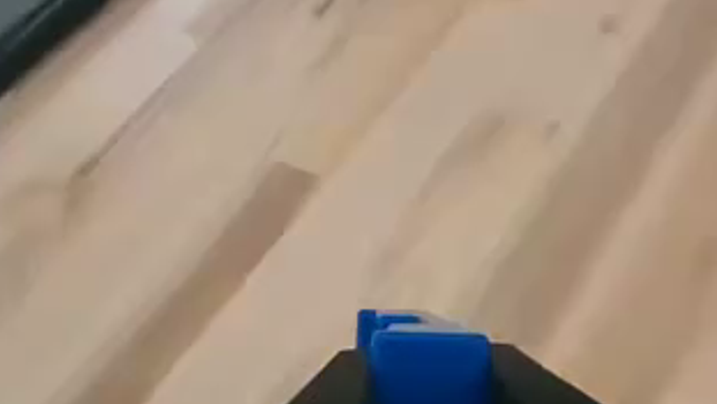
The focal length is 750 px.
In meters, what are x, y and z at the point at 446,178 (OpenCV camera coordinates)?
(0.042, -0.010, 0.357)

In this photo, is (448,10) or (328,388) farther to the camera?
(448,10)

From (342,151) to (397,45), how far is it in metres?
0.081

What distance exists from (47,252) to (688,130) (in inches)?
12.52

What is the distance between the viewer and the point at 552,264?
0.316 meters

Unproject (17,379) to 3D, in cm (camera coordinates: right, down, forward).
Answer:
(-15.5, 8.0, 33.2)

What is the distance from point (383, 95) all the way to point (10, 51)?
0.238 meters

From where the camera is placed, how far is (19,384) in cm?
33.0

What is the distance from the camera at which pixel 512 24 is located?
0.416 m

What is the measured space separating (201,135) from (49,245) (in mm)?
98

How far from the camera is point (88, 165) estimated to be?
0.412 metres

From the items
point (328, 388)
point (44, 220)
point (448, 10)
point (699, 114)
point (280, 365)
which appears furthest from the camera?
point (448, 10)

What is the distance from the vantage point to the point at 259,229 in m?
0.360

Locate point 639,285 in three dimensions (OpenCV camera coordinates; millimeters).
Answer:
(115, 34, 302)

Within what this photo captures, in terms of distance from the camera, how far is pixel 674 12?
1.303 ft

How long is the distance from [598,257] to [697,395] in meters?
0.070

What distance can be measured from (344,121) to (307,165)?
3.3cm

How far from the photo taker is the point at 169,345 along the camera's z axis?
328mm

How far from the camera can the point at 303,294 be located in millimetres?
332

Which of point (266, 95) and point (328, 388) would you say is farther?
point (266, 95)

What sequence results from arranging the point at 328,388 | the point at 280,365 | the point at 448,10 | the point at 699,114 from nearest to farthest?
the point at 328,388 < the point at 280,365 < the point at 699,114 < the point at 448,10

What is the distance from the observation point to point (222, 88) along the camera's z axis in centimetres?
43.0

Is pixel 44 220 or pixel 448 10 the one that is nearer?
pixel 44 220
